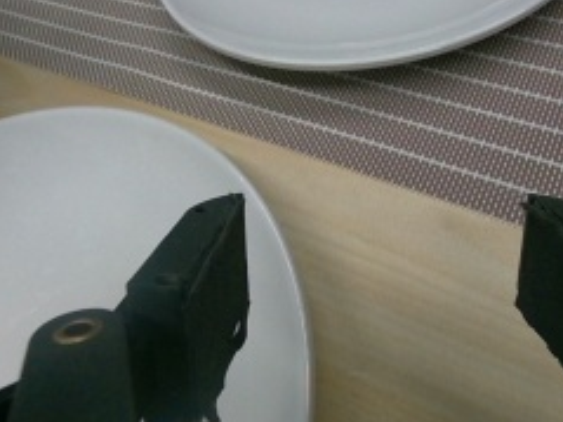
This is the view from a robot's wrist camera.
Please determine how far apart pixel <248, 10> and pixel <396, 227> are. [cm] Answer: Looks like 12.1 cm.
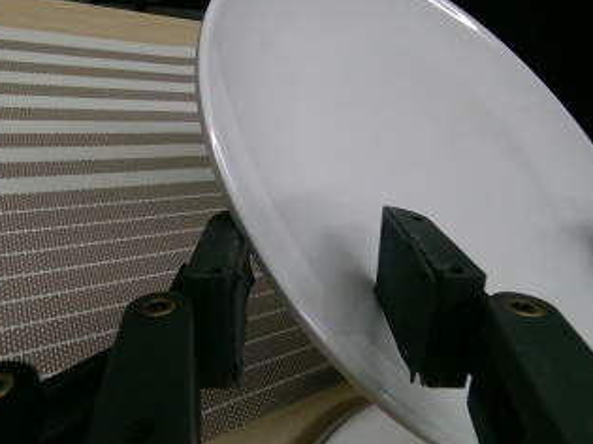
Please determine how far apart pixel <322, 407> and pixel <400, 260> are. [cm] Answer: Looks like 16.4 cm.
